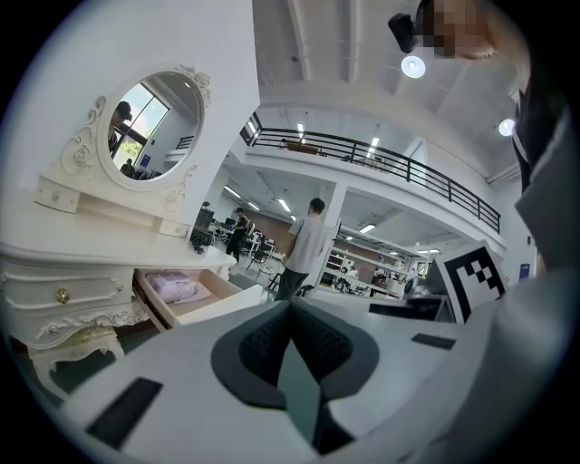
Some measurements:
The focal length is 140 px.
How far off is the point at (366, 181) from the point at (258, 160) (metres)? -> 2.35
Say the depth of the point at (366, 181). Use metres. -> 2.30
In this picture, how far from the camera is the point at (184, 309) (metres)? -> 0.33
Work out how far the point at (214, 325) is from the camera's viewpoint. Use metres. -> 0.07
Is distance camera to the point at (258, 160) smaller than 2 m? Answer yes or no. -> No.
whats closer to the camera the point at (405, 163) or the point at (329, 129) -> point at (405, 163)
